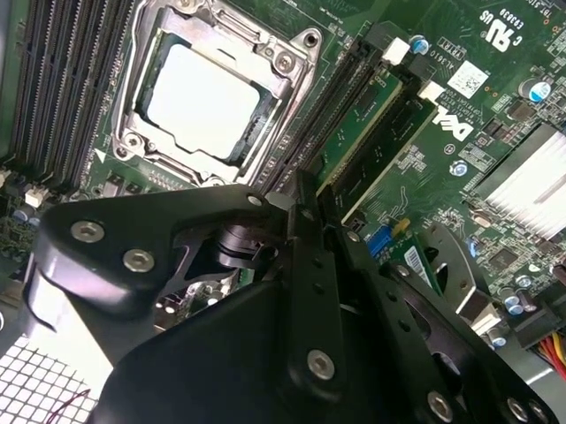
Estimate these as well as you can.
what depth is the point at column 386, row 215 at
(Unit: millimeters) Approximately 190 mm.
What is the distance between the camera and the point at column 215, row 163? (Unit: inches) Approximately 6.9 in.
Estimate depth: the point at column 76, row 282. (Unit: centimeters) Approximately 6.7 cm.
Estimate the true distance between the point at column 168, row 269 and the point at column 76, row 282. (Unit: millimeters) Approximately 17 mm.
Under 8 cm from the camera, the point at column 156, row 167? No.
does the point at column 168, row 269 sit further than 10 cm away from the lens No.
